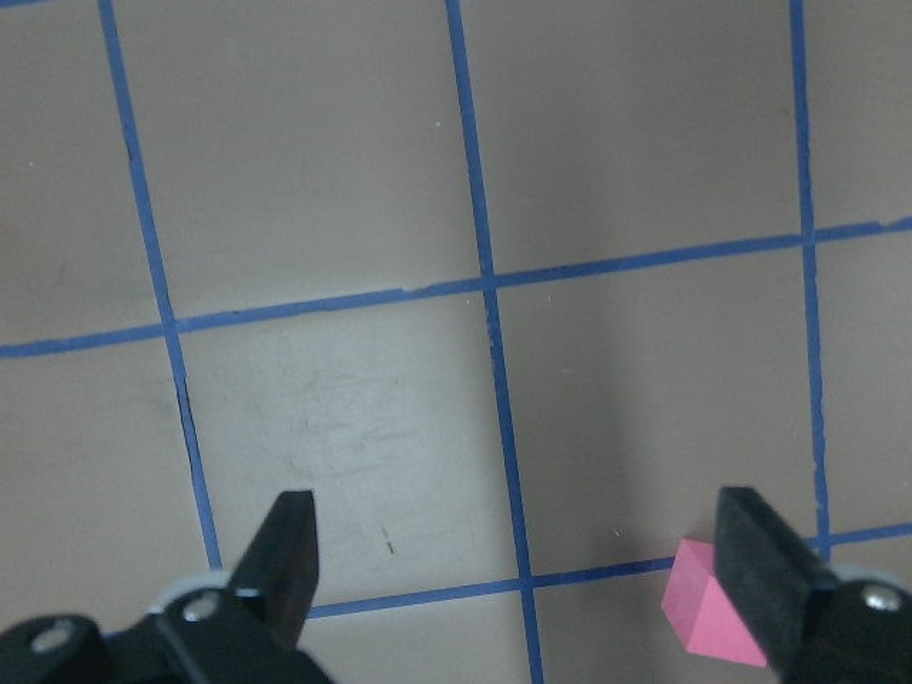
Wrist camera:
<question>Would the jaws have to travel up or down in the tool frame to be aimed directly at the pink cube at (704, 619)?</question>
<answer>Move the gripper down.</answer>
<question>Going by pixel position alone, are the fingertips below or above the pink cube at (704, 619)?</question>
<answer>In the camera image, the fingertips are above the pink cube at (704, 619).</answer>
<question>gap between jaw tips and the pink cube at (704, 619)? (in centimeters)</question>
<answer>Distance is 37.3 centimeters.</answer>
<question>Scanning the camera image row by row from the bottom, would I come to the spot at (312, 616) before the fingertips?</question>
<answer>Yes.</answer>
